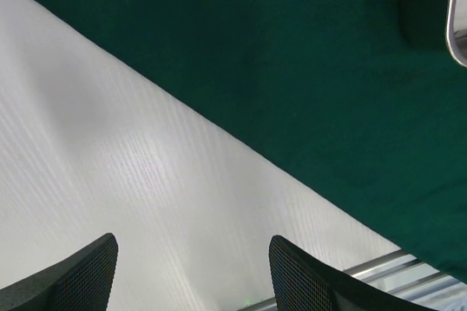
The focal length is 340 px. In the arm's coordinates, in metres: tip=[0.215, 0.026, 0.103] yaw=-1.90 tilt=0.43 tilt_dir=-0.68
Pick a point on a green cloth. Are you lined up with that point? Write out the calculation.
Green cloth: pixel (309, 73)
Going straight down, the gripper lands at: (172, 166)
Error right in the picture ≈ 0.091 m
Error up in the picture ≈ 0.061 m
Picture right, in the arm's axes = (cos(yaw), sin(yaw)) = (cos(-1.90), sin(-1.90)) = (-0.323, -0.946)
Picture up, in the arm's axes = (-sin(yaw), cos(yaw)) = (0.946, -0.323)
Move = error right * picture right + error up * picture up = 0.091 * (-0.323, -0.946) + 0.061 * (0.946, -0.323) = (0.028, -0.106) m
New position = tip + move = (0.215, 0.026) + (0.028, -0.106) = (0.243, -0.080) m
Distance to move = sqrt(0.028^2 + (-0.106)^2) = 0.110 m
Lined up (within 0.02 m)? 0.110 >= 0.02, so no
